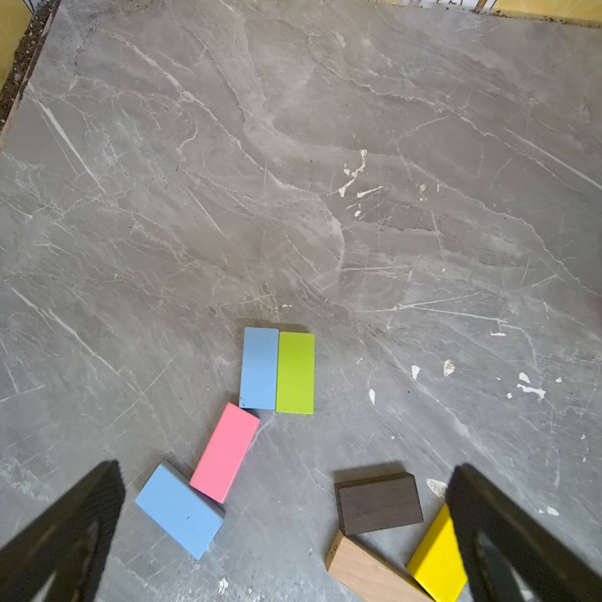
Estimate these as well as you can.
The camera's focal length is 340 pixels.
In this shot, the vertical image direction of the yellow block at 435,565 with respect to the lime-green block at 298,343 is down.
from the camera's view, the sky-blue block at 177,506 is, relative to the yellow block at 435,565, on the left.
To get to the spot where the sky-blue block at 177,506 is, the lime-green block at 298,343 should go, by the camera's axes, 8.9 centimeters left, 10.4 centimeters down and 3.8 centimeters back.
